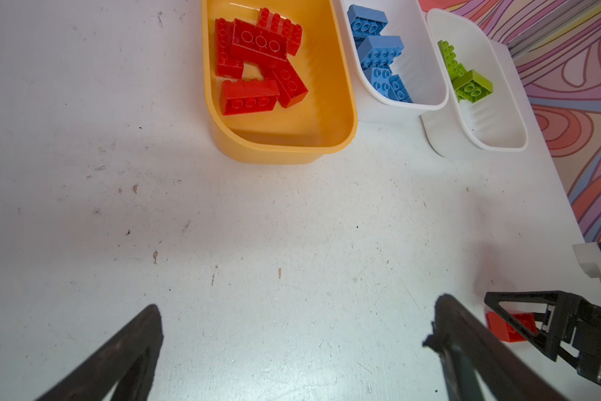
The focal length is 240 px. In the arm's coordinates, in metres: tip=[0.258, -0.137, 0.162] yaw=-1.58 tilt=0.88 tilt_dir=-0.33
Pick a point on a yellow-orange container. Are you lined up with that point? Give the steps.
Yellow-orange container: at (277, 150)
Going straight down, the gripper lands at: (217, 297)
Error right in the image ≈ 0.035 m
Error up in the image ≈ 0.117 m
Image right, in the arm's axes = (cos(yaw), sin(yaw)) = (cos(-1.58), sin(-1.58)) = (-0.009, -1.000)
Image up, in the arm's axes = (-sin(yaw), cos(yaw)) = (1.000, -0.009)
Move = error right * image right + error up * image up = 0.035 * (-0.009, -1.000) + 0.117 * (1.000, -0.009) = (0.117, -0.036) m
New position = tip + move = (0.258, -0.137) + (0.117, -0.036) = (0.375, -0.173) m
Distance to move = sqrt(0.117^2 + (-0.036)^2) = 0.122 m
Lined up (within 0.02 m)? 0.122 >= 0.02, so no
